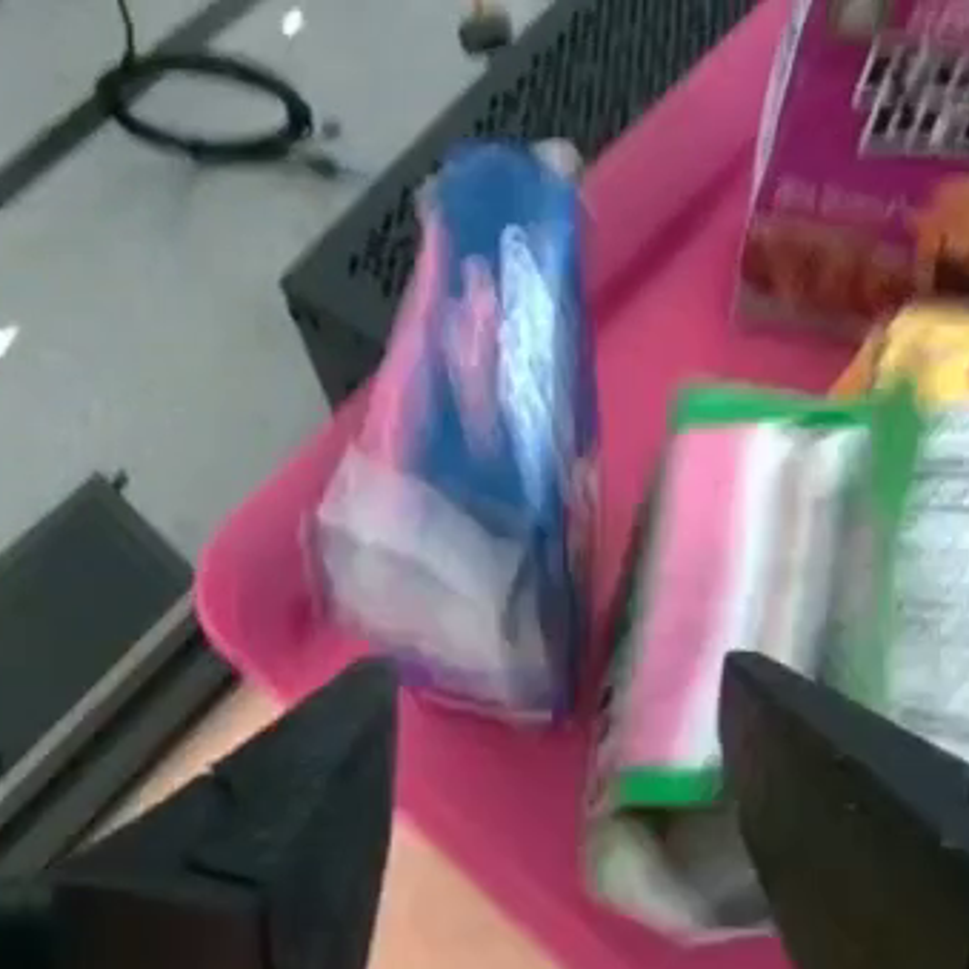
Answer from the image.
Query: Homework: given the wrist camera view, must the robot's hand move up or down to point directly at the yellow packet at pixel <964, 361>?
Result: The answer is up.
Query: How far should I advance the hand so its fingertips are level with the yellow packet at pixel <964, 361>?
Result: Around 8.9 cm forward.
Query: Tell me whether the yellow packet at pixel <964, 361> sits left of the fingers.
Result: no
